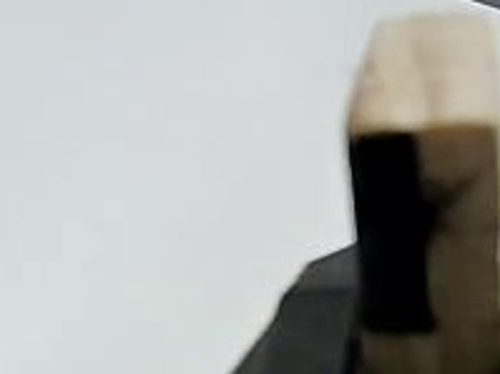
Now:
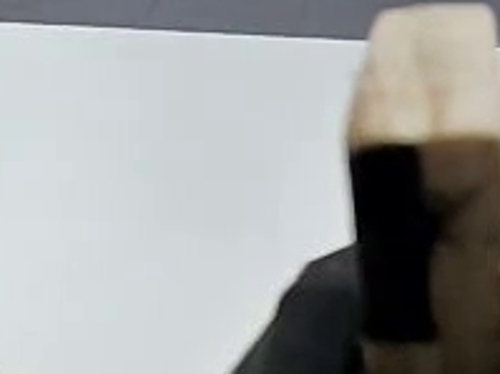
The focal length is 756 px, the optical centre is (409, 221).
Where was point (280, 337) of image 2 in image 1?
on the gripper
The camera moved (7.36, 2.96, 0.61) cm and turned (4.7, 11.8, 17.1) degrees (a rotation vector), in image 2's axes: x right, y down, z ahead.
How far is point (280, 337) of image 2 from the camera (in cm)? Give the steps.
In image 1: it moves with the camera, so can't triangulate
Depth ≈ 7.0 cm
